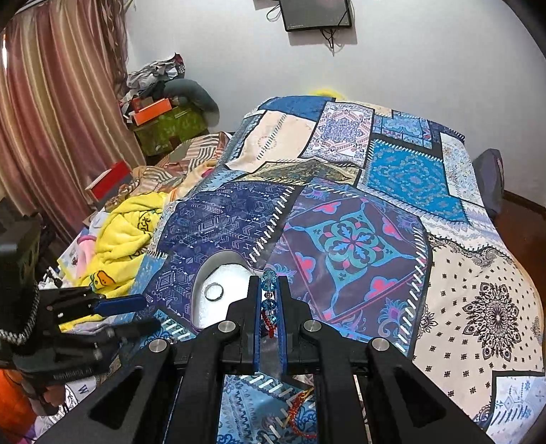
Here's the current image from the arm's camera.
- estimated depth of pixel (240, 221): 32.0 cm
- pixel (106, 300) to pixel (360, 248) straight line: 28.0 cm
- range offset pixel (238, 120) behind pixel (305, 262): 135.6 cm
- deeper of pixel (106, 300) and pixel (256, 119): pixel (256, 119)
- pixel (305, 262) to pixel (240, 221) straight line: 11.8 cm
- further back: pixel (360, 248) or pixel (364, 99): pixel (364, 99)
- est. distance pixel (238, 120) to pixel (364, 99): 97.3 cm
